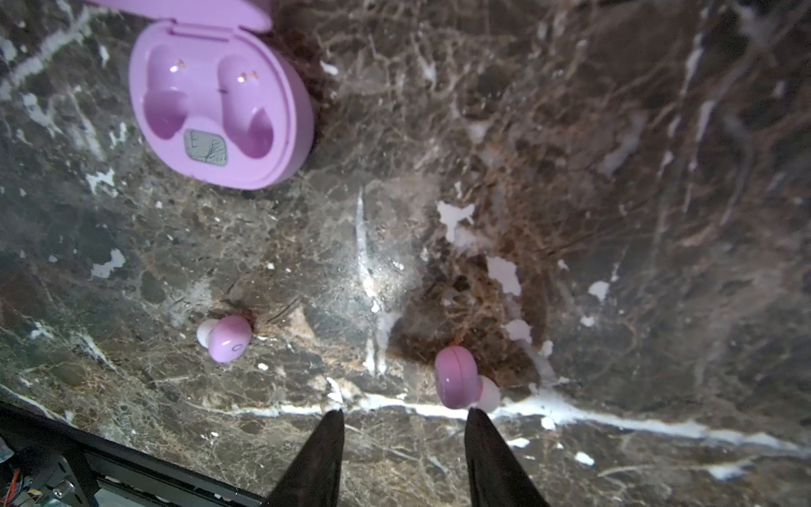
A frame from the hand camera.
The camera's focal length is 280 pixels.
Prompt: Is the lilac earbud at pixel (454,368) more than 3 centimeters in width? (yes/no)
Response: no

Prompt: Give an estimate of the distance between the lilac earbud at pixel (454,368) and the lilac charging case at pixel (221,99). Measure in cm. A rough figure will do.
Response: 11 centimeters

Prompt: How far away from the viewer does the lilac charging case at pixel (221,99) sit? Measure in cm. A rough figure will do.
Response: 8 centimeters

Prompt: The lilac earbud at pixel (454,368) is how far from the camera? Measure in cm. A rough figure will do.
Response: 10 centimeters

